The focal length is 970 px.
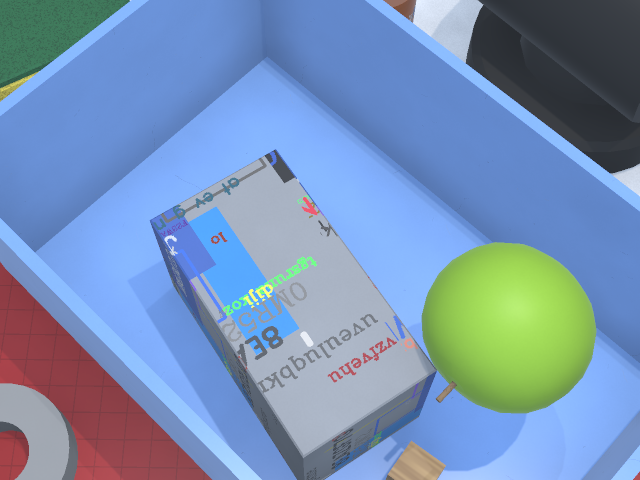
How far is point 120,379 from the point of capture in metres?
0.465

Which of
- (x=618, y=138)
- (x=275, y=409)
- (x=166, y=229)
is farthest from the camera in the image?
(x=618, y=138)

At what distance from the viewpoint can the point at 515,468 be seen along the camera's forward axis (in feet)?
1.576

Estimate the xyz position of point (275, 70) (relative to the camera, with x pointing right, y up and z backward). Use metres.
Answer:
(-0.026, 0.100, -0.576)

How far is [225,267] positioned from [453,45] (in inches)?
9.29

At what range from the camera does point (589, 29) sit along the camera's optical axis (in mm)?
461

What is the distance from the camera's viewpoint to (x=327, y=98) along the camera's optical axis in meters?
0.559

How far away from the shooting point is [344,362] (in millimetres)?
416

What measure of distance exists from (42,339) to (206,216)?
131 mm

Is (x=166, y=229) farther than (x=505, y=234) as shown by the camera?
No

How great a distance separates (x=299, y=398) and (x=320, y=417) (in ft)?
0.039

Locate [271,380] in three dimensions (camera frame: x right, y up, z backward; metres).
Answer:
(-0.021, -0.060, -0.413)

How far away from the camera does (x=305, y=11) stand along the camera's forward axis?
1.655 feet

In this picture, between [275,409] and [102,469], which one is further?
[102,469]

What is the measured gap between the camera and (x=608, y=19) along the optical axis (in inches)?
17.83

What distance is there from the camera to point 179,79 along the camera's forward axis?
1.710ft

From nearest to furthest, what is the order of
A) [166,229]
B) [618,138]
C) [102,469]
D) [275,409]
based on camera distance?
[275,409] < [166,229] < [102,469] < [618,138]

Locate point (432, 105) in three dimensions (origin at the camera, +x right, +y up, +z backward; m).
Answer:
(0.055, 0.066, -0.475)

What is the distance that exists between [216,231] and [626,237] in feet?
0.600

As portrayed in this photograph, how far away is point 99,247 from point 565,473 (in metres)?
0.270

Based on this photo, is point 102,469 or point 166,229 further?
point 102,469

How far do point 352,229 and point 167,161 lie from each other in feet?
0.369

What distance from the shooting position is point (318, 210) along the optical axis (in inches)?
17.56
